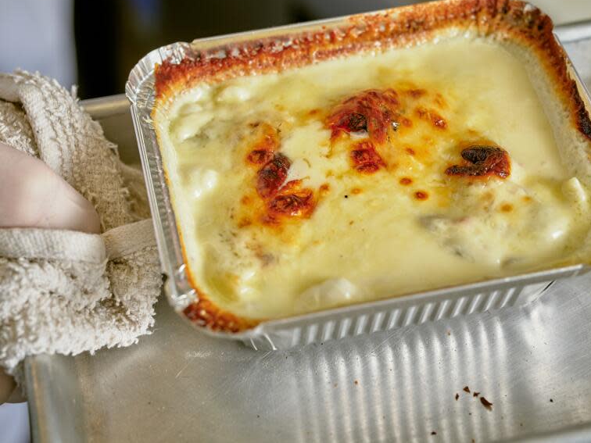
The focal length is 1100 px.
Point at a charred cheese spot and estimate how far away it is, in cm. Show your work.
Position in the image: (366, 114)
Edge pixels: (327, 126), (398, 105)
Size in pixels = √((398 - 327)² + (126 - 105)²) = 74 px
True size ≈ 3.1 cm
Distance from the camera = focal length · true size / size in pixels = 1100 · 3.1 / 74 = 46.1 cm
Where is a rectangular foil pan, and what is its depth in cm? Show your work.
Position in the image: (333, 316)
Edge pixels: (137, 140), (532, 300)
Size in pixels = √((532 - 137)² + (300 - 140)²) = 426 px
True size ≈ 16.8 cm
Distance from the camera = focal length · true size / size in pixels = 1100 · 16.8 / 426 = 43.4 cm
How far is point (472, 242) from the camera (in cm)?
43.4
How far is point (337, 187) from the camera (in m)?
0.450
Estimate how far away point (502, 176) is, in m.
0.451
